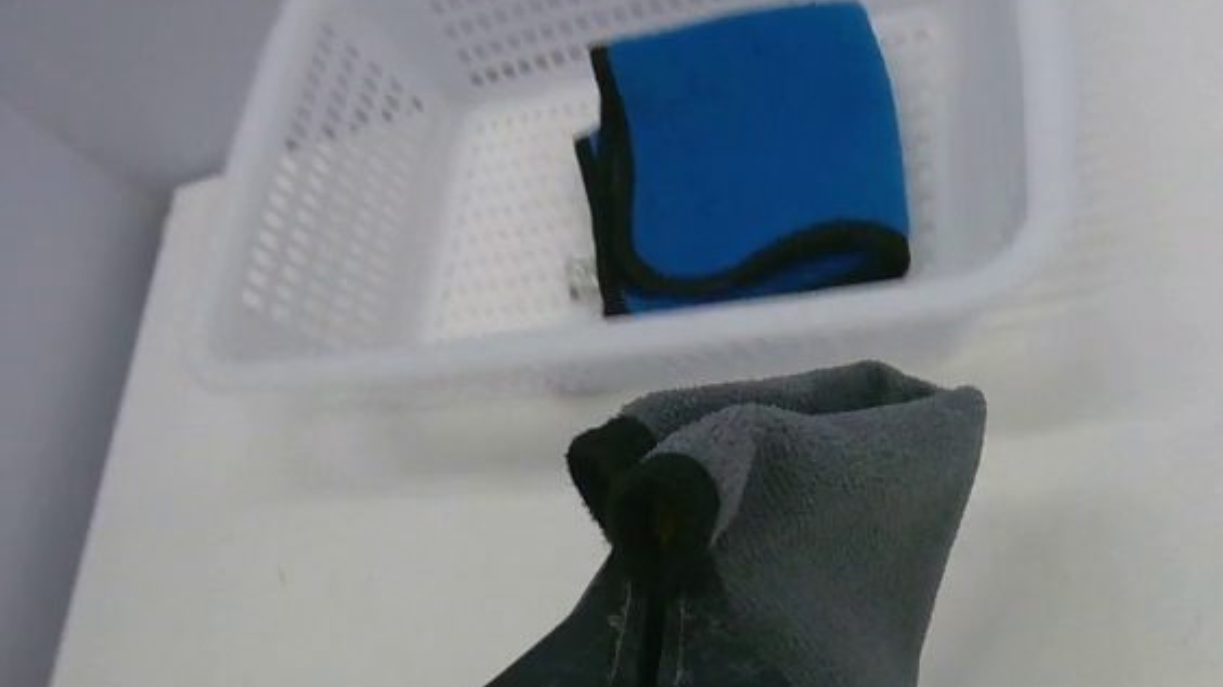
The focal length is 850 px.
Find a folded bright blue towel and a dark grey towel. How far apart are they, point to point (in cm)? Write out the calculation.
Folded bright blue towel: at (744, 152), depth ≈ 37.2 cm
Dark grey towel: at (835, 558), depth ≈ 14.8 cm
Difference across the image ≈ 15.5 cm
Depth difference = 37.2 - 14.8 = 22.4 cm
Total distance = √(difference across the image² + depth difference²) = √(15.5² + 22.4²) = 27.2 cm
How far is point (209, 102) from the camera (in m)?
0.523
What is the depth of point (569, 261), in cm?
43.0
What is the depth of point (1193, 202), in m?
0.332
